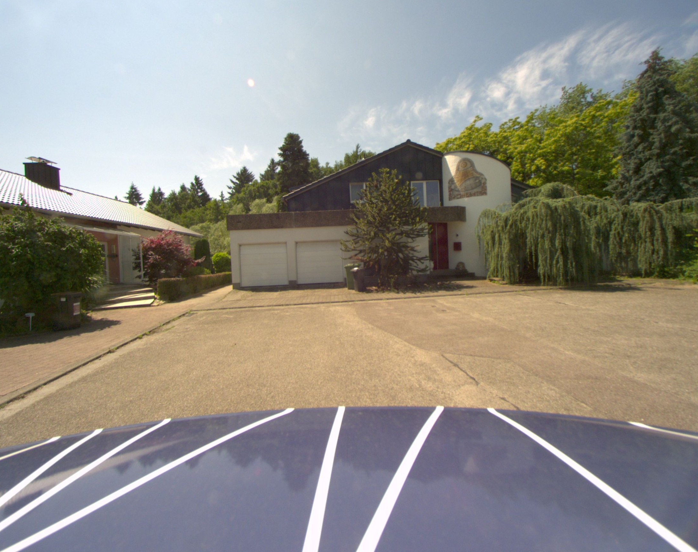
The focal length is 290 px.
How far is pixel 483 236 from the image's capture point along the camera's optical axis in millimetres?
14316

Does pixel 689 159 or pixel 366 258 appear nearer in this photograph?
pixel 366 258

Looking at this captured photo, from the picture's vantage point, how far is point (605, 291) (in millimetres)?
9992

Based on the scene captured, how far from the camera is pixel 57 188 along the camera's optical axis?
49.7 feet

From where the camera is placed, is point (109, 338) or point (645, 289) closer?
point (109, 338)

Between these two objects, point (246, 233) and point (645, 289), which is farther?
point (246, 233)

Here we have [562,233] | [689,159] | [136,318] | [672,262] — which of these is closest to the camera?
[136,318]

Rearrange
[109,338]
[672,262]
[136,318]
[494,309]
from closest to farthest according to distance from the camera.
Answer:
1. [109,338]
2. [494,309]
3. [136,318]
4. [672,262]

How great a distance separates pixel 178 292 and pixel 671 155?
34.6 m

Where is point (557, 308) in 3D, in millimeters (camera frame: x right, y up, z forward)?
(5458, -834, 7812)

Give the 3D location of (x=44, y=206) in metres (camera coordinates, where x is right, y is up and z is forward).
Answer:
(-11.61, 2.66, 10.68)

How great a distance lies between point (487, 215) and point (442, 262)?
3.92 metres

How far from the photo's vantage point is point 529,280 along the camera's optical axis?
1276 cm

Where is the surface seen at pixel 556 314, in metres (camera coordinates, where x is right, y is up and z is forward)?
(5.03, -0.91, 7.23)

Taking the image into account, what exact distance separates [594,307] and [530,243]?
128 inches

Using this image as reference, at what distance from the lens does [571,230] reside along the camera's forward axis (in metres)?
9.83

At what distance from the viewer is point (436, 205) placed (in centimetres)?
1657

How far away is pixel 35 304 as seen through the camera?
7.18 meters

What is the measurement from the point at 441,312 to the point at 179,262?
1197cm

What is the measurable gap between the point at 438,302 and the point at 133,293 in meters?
12.2

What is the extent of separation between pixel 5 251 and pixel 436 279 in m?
14.3

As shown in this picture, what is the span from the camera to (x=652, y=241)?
1133 cm

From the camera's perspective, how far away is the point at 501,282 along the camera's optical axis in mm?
12038
